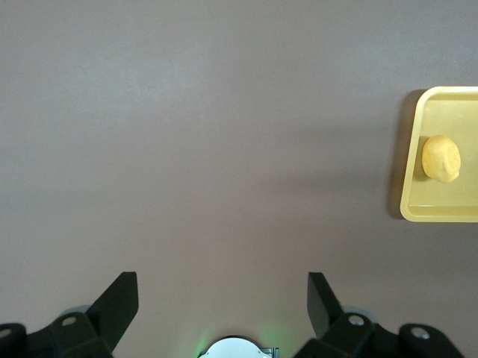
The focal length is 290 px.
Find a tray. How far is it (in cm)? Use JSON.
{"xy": [447, 110], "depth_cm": 54.1}
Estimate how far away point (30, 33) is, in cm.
52.8
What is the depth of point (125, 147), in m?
0.580
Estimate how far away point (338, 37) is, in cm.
51.4
